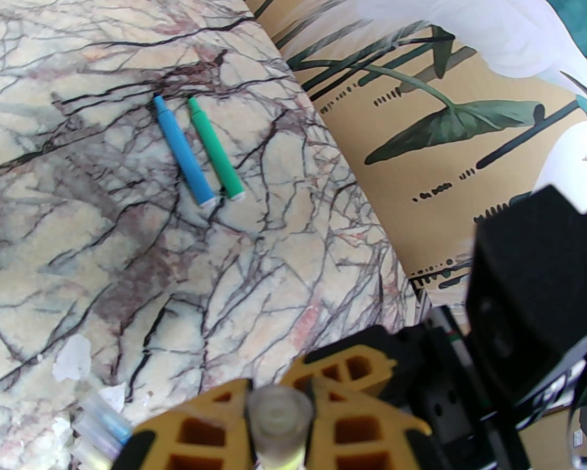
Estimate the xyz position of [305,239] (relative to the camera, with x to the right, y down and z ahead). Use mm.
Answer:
(14, 5, 413)

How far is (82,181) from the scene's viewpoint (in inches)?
8.65

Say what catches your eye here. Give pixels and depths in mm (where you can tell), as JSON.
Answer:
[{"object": "blue pen", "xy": [183, 154], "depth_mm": 294}, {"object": "green pen", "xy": [216, 148], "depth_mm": 327}, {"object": "clear pen cap", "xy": [280, 424]}]

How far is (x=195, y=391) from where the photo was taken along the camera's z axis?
9.40 inches

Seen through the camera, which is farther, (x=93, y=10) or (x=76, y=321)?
(x=93, y=10)

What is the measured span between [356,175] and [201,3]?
0.413 metres

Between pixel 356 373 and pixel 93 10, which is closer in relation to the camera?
pixel 356 373

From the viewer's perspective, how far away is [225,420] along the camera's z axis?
0.068 meters

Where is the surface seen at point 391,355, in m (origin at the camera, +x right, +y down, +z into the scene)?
(0.040, 0.049, 0.132)

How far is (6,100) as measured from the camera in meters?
0.175

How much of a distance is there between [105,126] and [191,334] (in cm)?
18.3

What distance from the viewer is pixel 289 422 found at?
6.8 centimetres

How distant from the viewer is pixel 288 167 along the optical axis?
437mm

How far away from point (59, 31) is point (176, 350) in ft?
0.997

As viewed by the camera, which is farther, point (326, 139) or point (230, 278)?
point (326, 139)

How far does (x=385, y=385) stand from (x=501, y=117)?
1.804 ft

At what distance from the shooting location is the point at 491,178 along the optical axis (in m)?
0.547

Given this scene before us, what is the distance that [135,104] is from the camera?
27.8 centimetres
